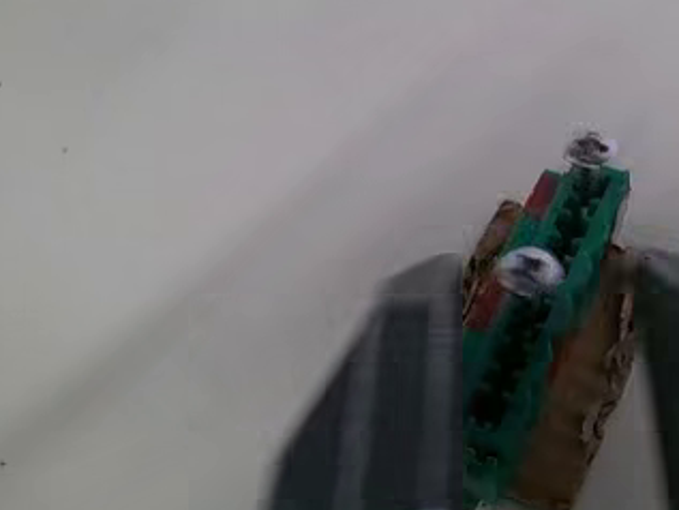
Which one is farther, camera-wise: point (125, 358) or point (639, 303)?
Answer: point (125, 358)
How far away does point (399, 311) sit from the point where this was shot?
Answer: about 9.1 centimetres
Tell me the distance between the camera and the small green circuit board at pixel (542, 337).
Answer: about 9.7 centimetres
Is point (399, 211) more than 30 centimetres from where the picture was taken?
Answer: no
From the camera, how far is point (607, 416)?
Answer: about 10.6 centimetres
